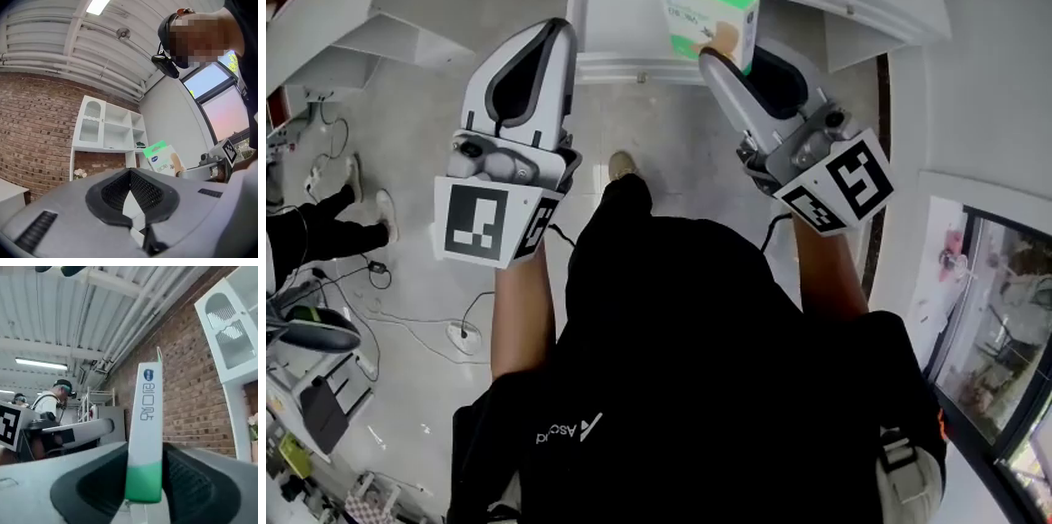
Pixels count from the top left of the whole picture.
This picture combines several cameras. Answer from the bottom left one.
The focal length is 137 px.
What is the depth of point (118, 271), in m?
1.574
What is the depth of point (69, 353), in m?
2.827
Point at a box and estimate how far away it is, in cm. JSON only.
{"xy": [146, 433], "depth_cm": 10.0}
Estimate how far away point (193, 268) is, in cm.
124.7
